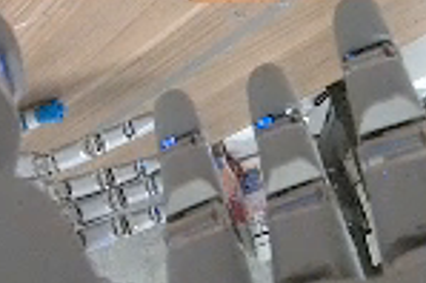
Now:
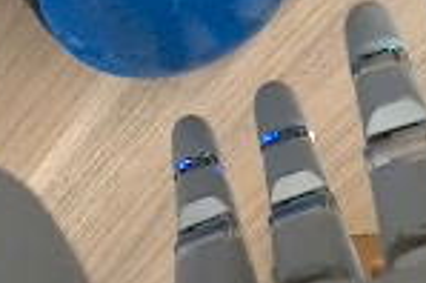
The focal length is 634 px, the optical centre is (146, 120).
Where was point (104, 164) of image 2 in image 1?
out of view
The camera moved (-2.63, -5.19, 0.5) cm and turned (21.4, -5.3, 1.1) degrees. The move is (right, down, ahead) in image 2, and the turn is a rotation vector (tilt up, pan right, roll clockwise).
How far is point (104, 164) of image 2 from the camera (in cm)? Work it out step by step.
Match in image 1: out of view, so can't triangulate
Estimated depth ≈ 27.4 cm
